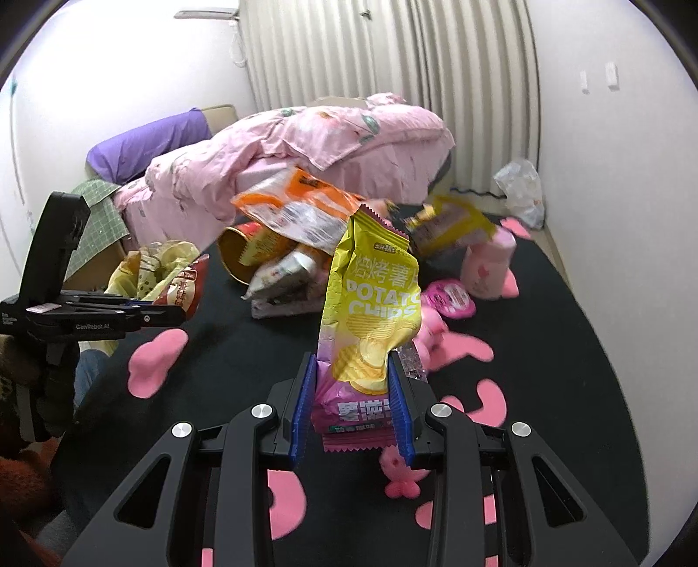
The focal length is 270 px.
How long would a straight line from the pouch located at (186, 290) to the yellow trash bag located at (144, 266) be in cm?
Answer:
Around 26.3 centimeters
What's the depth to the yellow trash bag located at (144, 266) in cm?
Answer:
Around 36.7 centimeters
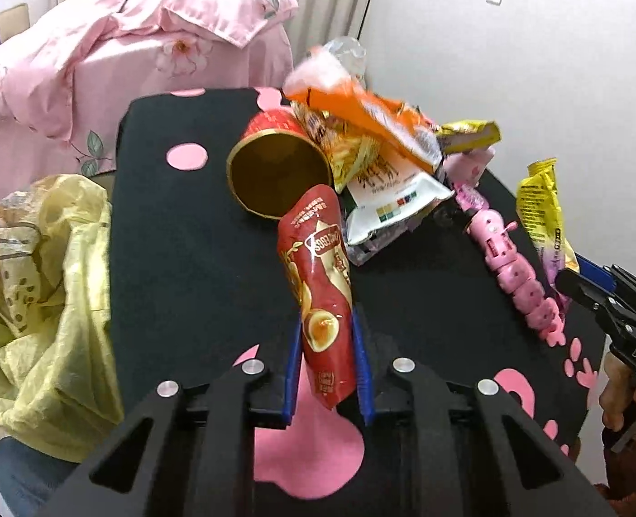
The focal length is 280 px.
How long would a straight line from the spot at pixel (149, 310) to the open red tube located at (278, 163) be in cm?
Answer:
Around 12.5 centimeters
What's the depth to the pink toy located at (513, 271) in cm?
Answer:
Around 21.2 centimeters
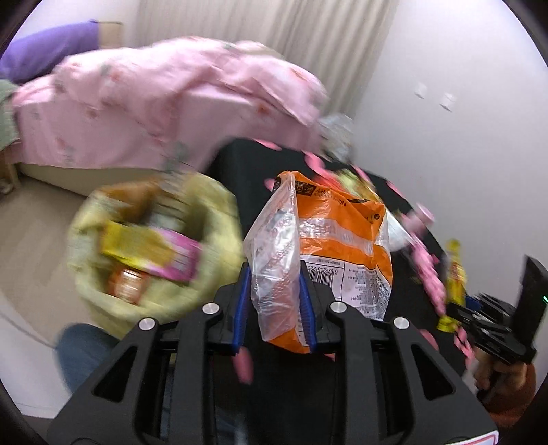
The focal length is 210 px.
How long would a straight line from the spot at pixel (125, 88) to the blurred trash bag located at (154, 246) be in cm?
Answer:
Around 44.1 centimeters
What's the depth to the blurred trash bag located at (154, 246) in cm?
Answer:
Around 23.5 centimeters
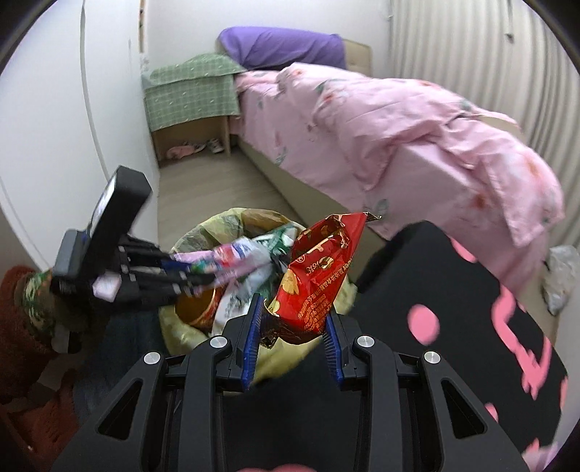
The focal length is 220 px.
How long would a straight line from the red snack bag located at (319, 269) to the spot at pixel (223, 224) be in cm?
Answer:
Around 25.3 centimeters
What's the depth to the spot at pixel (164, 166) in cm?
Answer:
Around 152.8 centimeters
